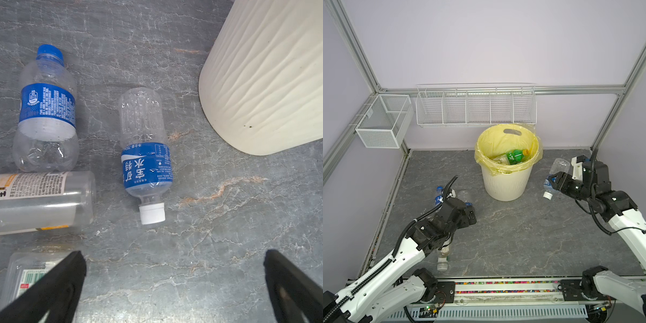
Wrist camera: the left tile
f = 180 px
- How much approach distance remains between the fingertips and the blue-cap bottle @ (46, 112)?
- roughly 13.9 centimeters
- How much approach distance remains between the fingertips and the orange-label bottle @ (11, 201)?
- roughly 7.6 centimeters
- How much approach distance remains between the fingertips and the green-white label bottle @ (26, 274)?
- roughly 4.0 centimeters
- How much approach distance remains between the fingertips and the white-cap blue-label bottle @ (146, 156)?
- roughly 13.1 centimeters
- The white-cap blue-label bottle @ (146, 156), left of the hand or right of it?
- left
